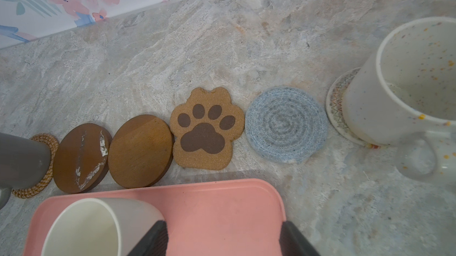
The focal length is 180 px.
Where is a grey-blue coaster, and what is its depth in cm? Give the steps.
Pixel: (285, 121)
Edge pixels: (245, 122), (327, 127)
Size in the image = √((327 − 245)² + (127 − 122)²) = 82 px
True size ≈ 10.7 cm
Depth = focal length × true size ÷ size in the image = 180 × 10.7 ÷ 82 = 23.5 cm
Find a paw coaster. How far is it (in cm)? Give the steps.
Pixel: (207, 121)
Edge pixels: (202, 168), (210, 92)
Size in the image = √((210 − 202)² + (168 − 92)²) = 76 px
True size ≈ 11.1 cm
Depth = focal length × true size ÷ size in the image = 180 × 11.1 ÷ 76 = 26.3 cm
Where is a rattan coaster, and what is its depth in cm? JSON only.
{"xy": [44, 138], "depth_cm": 34.3}
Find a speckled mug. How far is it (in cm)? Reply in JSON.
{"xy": [421, 91], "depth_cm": 20.4}
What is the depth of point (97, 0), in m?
0.41
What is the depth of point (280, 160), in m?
0.24
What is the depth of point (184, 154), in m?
0.27
